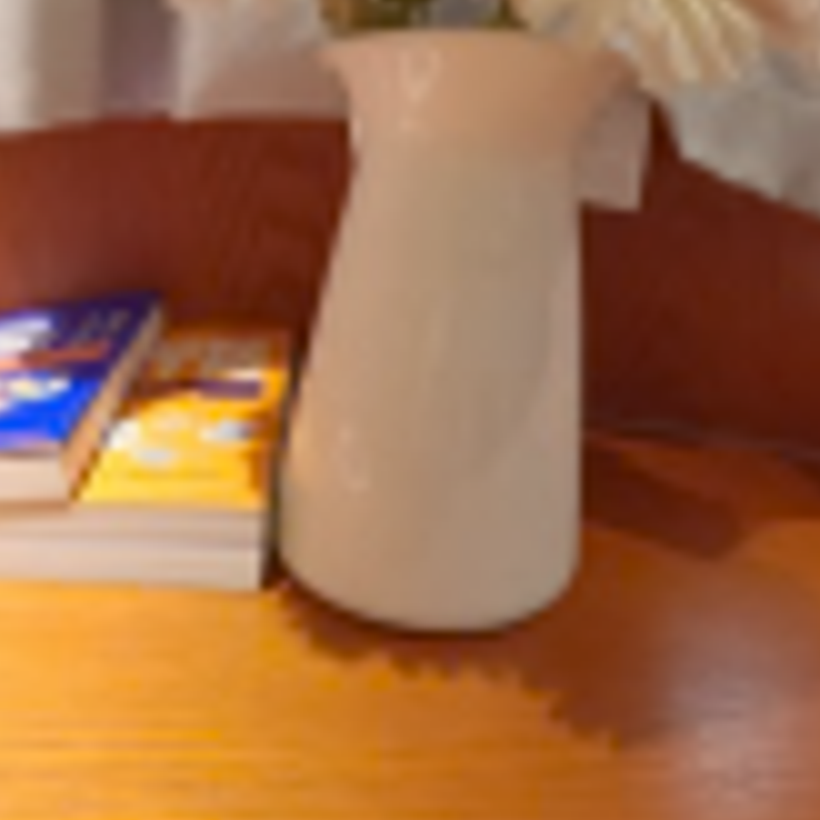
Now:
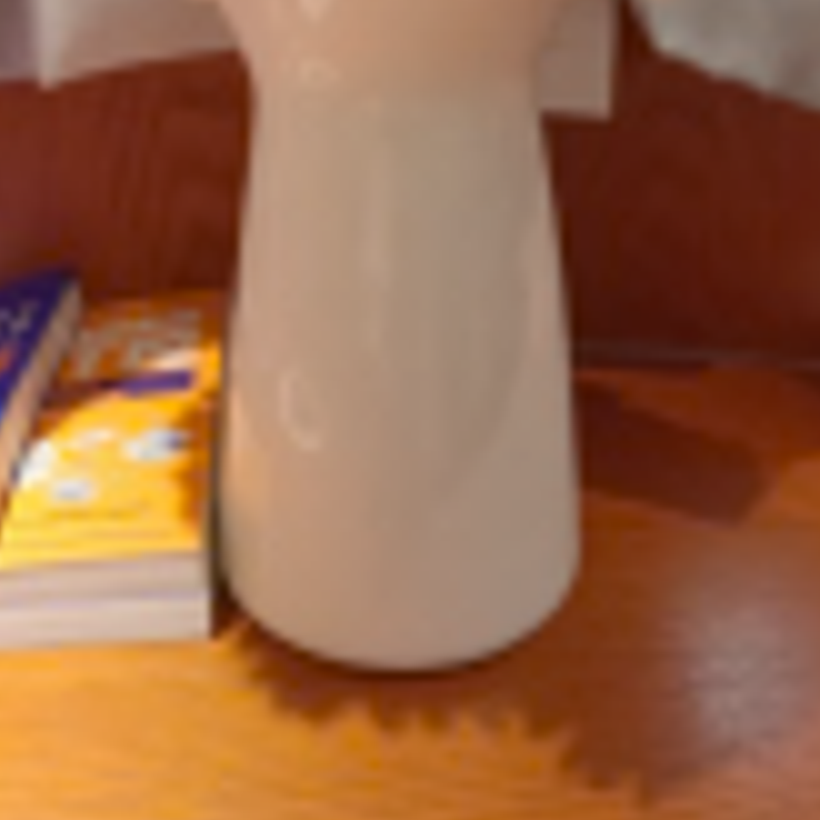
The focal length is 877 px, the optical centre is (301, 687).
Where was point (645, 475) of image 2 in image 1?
[637, 516]
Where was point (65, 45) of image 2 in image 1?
[199, 89]
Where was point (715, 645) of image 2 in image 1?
[686, 646]
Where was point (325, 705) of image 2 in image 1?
[353, 651]
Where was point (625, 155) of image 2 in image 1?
[647, 246]
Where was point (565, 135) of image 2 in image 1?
[597, 221]
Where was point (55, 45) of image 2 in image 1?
[191, 87]
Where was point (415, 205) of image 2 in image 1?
[473, 243]
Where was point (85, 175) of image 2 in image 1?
[184, 209]
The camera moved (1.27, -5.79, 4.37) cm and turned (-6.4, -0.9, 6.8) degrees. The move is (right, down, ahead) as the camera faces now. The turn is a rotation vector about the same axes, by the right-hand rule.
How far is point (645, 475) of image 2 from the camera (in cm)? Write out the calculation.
Same point in image 1: (637, 516)
Lens distortion: too large to triangulate
Depth by eye ≈ 35.7 cm
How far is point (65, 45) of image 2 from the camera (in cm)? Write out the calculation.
Same point in image 1: (199, 89)
Lens distortion: too large to triangulate
Depth by eye ≈ 24.1 cm
